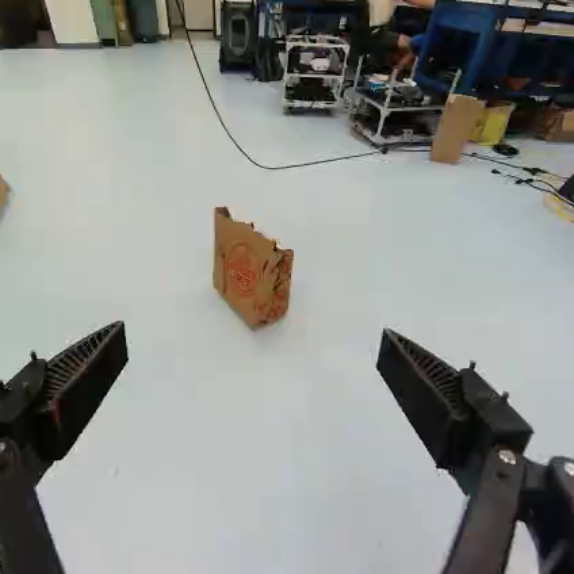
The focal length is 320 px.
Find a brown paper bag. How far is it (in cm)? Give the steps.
Location: (251, 271)
Opposite edges: (253, 224), (253, 328)
Apparent span = 328 - 224 = 104 px
Real span ≈ 39.3 cm
Depth = focal length * real span / apparent span = 320 * 39.3 / 104 = 120.9 cm
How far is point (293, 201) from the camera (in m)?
2.000
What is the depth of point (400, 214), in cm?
190.7
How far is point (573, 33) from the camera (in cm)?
233.5
